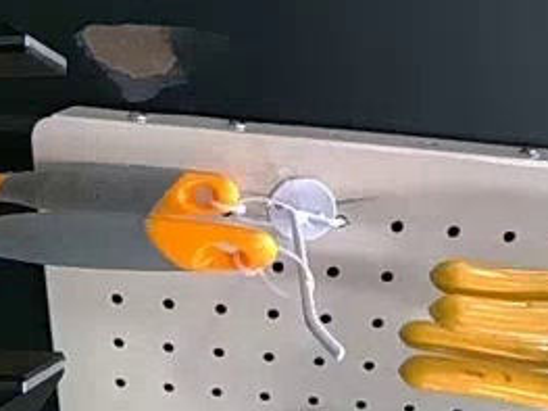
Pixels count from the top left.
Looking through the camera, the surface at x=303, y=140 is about 21.7 cm away.
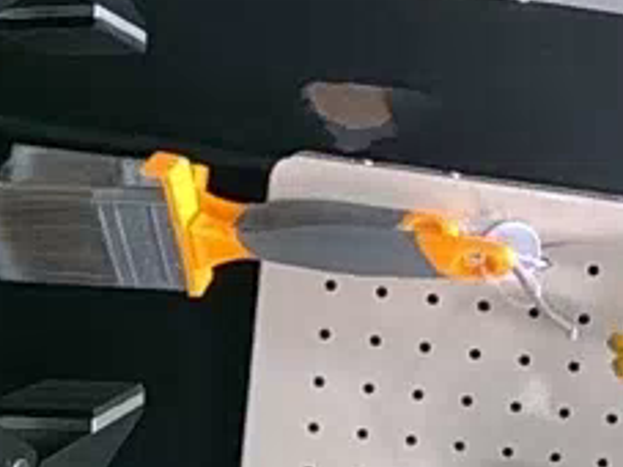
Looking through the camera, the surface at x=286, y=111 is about 37.1 cm away.
